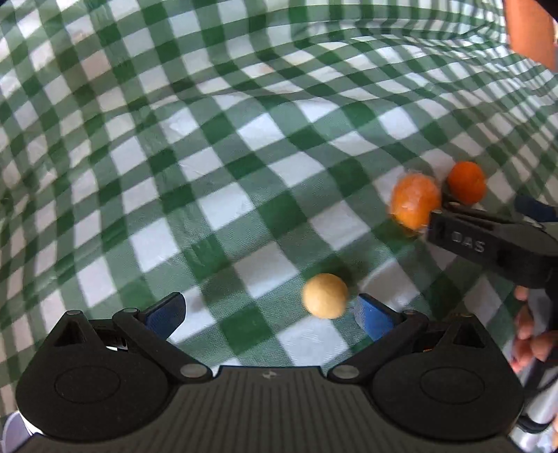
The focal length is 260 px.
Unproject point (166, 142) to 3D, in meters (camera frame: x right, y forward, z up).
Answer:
(-0.102, 0.228, 0.088)

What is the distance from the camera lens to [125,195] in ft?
0.670

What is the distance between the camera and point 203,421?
42 millimetres

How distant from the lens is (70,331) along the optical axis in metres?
0.071

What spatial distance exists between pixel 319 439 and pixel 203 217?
16.6 cm

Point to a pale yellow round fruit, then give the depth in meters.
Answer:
[325, 295], 0.138 meters

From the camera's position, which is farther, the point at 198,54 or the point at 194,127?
the point at 198,54

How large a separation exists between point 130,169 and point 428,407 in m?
0.267

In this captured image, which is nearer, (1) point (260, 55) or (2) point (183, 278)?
(2) point (183, 278)

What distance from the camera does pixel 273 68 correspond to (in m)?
0.282

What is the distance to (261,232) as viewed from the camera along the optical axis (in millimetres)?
177

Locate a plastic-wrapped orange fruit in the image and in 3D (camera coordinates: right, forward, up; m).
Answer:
(415, 204), at (0.097, 0.155, 0.019)

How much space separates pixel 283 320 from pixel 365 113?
202mm

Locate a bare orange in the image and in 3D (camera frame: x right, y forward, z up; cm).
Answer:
(466, 187), at (16.3, 16.9, 3.8)

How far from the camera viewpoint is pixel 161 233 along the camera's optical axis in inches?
7.14

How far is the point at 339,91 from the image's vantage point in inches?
9.65

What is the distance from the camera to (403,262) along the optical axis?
0.160 metres

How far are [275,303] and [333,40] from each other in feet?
1.208

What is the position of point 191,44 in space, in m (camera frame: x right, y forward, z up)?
(-0.101, 0.253, 0.238)

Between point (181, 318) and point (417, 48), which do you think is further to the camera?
point (417, 48)
